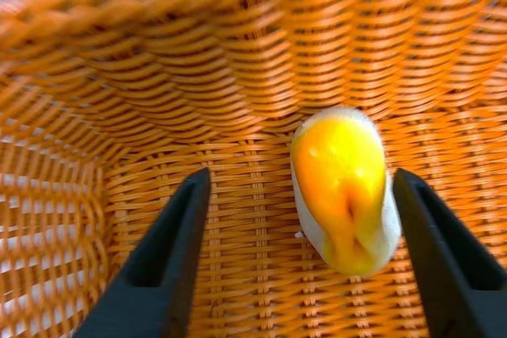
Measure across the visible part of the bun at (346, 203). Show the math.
Physical size: about 7.1 cm
Edges: (328, 108), (360, 275)
Apparent size = sqrt((360 - 328)^2 + (275 - 108)^2) = 170 px
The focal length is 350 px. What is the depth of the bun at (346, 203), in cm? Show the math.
Distance from the camera = focal length * physical size / apparent size = 350 * 7.1 / 170 = 14.6 cm
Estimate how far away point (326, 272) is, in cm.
18.0
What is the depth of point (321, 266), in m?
0.180
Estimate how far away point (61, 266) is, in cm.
15.8
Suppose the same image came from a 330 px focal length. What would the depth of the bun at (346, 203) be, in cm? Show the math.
Distance from the camera = focal length * physical size / apparent size = 330 * 7.1 / 170 = 13.8 cm
